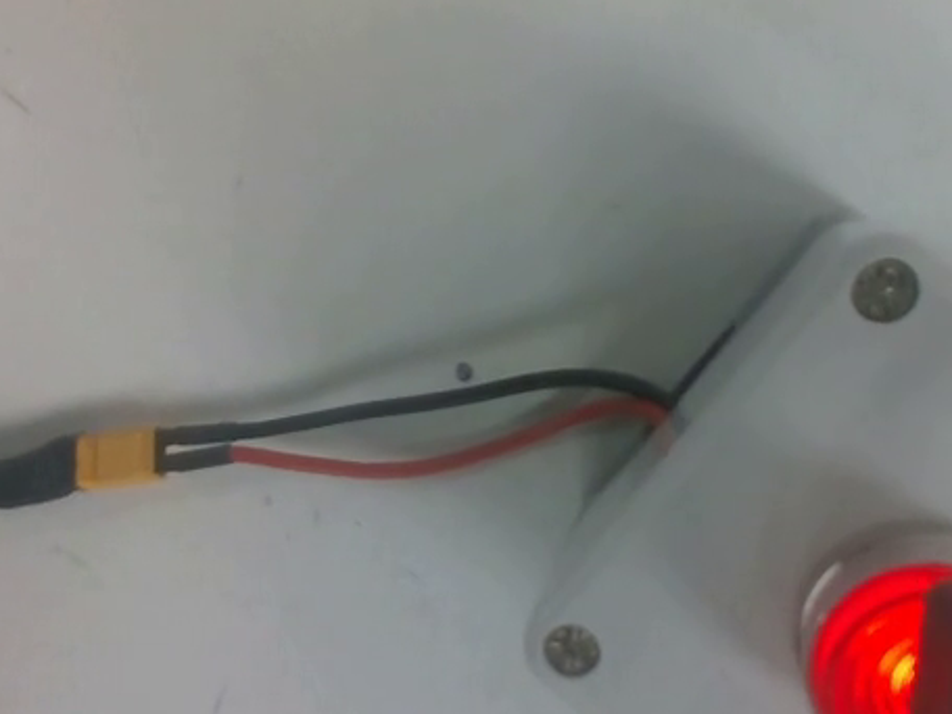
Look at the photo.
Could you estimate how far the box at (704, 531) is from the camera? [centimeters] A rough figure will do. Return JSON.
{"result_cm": 16}

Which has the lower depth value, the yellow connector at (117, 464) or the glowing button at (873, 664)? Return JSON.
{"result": "glowing button"}

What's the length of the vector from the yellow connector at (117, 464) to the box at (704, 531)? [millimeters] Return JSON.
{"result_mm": 128}

